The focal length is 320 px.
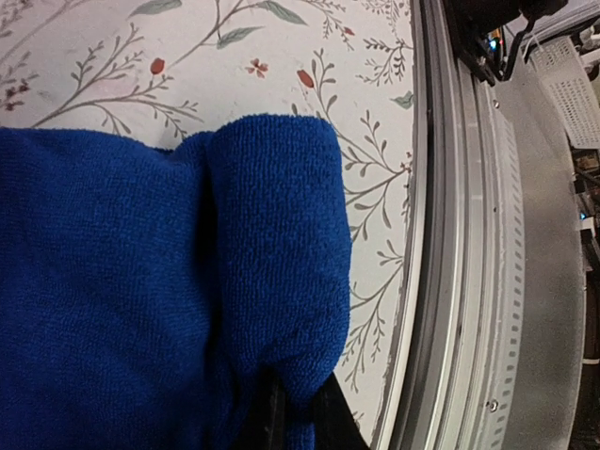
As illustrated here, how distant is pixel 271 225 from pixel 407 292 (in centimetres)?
10.5

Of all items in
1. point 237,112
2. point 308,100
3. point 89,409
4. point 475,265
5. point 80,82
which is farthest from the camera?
point 475,265

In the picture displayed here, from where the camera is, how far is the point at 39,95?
0.266ft

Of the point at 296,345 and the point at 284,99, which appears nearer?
the point at 296,345

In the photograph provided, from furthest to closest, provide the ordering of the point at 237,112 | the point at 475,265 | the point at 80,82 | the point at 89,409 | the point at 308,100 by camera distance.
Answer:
the point at 475,265 > the point at 308,100 > the point at 237,112 > the point at 80,82 > the point at 89,409

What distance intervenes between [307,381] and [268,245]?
0.125 feet

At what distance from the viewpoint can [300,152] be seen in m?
0.08

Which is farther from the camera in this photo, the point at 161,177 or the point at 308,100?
the point at 308,100

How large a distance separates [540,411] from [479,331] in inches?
8.59

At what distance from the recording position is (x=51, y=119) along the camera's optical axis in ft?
0.27

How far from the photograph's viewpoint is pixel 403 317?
15.2cm

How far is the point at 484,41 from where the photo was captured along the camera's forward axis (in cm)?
28.0

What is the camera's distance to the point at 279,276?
0.263 ft

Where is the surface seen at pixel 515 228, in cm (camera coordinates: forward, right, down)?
(24.5, 19.4, 0.4)

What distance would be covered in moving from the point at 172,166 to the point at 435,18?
0.30m

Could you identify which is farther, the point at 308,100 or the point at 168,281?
the point at 308,100

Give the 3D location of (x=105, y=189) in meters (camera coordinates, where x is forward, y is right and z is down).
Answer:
(0.070, -0.049, -0.009)

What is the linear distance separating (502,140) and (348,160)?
0.711ft

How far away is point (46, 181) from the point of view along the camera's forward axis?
6.6 cm

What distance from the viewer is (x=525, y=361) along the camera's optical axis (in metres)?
0.23

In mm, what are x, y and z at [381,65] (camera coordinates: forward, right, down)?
(180, 51, -100)

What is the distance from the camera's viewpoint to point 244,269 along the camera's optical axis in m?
0.08

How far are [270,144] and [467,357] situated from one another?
0.19 meters
